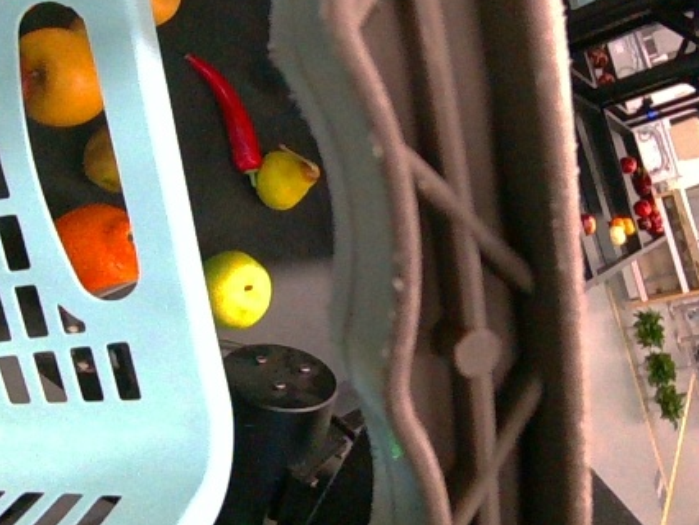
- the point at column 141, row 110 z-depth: 8.7 in
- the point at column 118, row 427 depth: 9.3 in
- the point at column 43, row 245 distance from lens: 9.3 in
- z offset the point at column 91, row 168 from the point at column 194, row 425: 12.6 in
